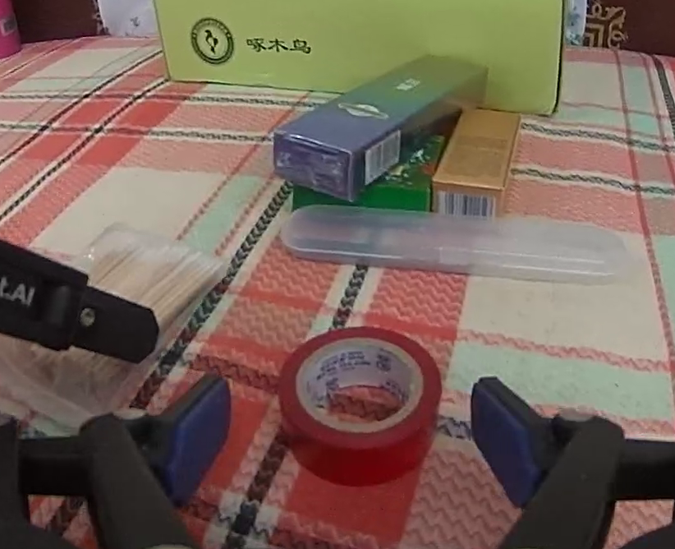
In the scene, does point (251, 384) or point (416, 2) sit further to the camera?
point (416, 2)

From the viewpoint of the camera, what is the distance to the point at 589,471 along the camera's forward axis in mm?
77

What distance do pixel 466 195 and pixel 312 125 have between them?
0.07 m

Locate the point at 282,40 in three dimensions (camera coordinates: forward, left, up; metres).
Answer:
(0.371, 0.035, 0.149)

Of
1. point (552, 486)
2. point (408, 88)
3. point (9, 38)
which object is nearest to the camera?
point (552, 486)

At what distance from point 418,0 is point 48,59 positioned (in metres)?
0.38

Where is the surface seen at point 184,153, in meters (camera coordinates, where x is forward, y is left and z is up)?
(0.334, 0.087, 0.068)

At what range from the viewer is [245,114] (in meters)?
0.36

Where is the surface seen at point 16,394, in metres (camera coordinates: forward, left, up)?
(0.191, 0.113, -0.044)

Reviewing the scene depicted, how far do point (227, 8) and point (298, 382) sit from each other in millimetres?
293

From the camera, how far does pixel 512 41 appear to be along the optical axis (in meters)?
0.32

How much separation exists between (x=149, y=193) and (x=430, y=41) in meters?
0.18

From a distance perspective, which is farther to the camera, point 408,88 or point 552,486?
point 408,88

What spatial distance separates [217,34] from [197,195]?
15.3cm

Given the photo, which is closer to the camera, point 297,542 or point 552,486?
point 552,486

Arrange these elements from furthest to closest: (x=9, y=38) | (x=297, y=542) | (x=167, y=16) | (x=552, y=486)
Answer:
(x=9, y=38), (x=167, y=16), (x=297, y=542), (x=552, y=486)

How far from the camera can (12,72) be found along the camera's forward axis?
0.50 meters

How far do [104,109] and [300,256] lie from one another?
0.23 m

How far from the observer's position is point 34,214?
11.59 inches

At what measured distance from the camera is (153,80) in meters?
0.43

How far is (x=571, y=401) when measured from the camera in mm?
182

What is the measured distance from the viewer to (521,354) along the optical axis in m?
0.20

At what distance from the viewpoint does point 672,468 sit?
8.1 centimetres
